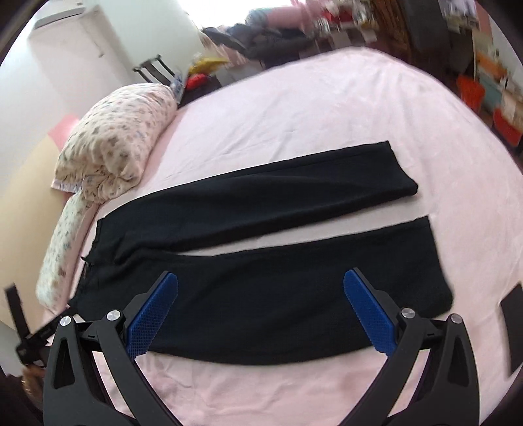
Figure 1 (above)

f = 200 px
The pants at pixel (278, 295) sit 0.243 m from the camera.
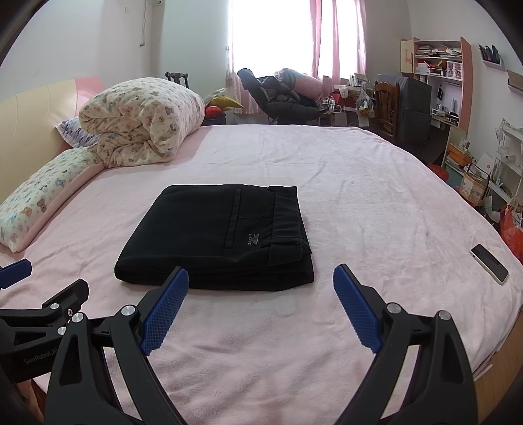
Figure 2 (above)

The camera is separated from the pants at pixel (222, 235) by 0.311 m.
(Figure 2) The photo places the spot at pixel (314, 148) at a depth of 0.824 m.
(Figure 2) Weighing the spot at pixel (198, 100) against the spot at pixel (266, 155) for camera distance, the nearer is the spot at pixel (266, 155).
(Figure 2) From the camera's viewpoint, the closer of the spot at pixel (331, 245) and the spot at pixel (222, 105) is the spot at pixel (331, 245).
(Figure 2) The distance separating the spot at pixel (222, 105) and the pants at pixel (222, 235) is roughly 1.901 m.
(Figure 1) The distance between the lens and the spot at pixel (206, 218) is 0.374 m.
